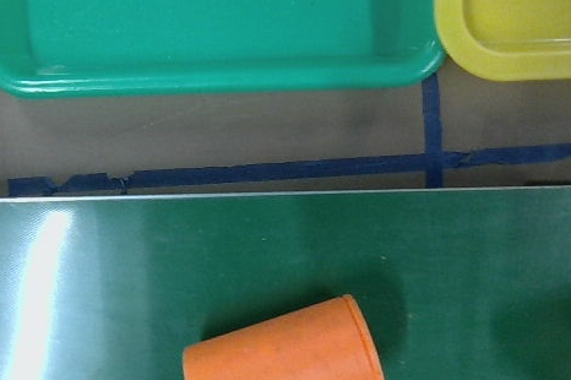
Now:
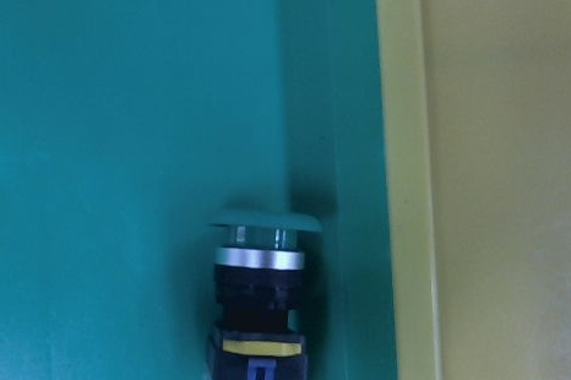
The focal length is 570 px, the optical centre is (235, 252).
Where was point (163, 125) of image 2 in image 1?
out of view
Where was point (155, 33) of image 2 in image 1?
out of view
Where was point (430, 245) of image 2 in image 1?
out of view
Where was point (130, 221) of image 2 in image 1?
out of view
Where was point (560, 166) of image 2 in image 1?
out of view
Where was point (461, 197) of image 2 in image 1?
out of view
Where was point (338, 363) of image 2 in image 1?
out of view
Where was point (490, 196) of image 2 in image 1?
out of view
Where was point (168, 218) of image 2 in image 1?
out of view
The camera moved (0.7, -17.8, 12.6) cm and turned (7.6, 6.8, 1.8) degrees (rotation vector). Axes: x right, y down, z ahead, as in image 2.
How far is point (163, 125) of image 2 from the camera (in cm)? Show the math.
Same point in image 1: out of view, so can't triangulate
Depth ≈ 20.5 cm
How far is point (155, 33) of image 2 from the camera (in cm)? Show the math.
Same point in image 1: out of view, so can't triangulate
Depth ≈ 20.5 cm
